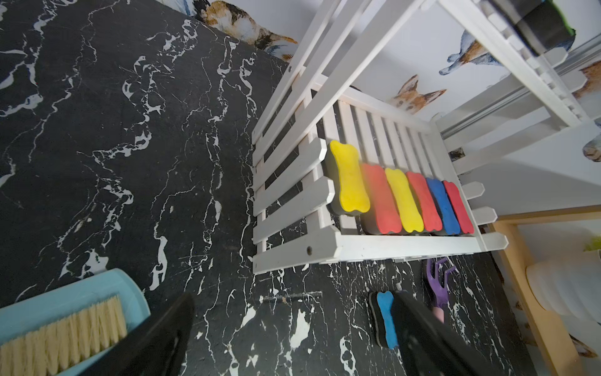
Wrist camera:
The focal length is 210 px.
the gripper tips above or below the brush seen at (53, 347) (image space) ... above
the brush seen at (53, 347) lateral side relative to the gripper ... left
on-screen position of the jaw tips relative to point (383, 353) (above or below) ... above
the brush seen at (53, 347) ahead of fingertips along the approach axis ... 3.3cm
